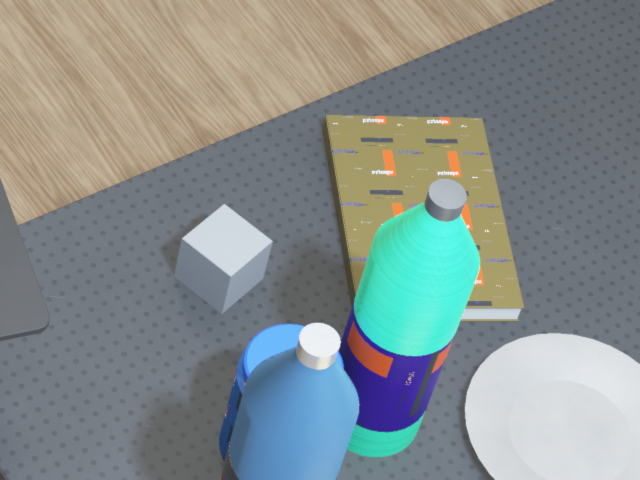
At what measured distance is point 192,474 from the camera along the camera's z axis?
1.87 m

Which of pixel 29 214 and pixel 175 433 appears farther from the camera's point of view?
pixel 29 214

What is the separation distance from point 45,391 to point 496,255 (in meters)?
0.44

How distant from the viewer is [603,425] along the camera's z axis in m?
1.97

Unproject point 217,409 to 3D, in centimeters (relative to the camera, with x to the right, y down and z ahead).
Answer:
(-8.9, 14.7, 191.2)

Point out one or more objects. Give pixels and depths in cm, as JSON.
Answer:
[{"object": "bottle", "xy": [407, 317], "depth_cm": 175.1}]

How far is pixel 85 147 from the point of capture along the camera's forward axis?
3045 mm

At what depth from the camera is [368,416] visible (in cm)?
186.4

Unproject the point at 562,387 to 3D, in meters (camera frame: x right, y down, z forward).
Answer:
(0.219, 0.133, 1.987)

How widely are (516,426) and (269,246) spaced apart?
0.891 feet

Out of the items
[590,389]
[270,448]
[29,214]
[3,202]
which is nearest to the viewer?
[270,448]

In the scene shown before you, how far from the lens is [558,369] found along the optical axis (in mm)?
1994

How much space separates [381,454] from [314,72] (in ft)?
4.49

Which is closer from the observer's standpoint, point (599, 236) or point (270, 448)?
point (270, 448)

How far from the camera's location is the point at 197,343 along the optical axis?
1951 mm

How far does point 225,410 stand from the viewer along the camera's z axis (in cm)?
191.3

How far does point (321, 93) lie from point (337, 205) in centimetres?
113.5

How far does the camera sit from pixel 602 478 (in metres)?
1.93
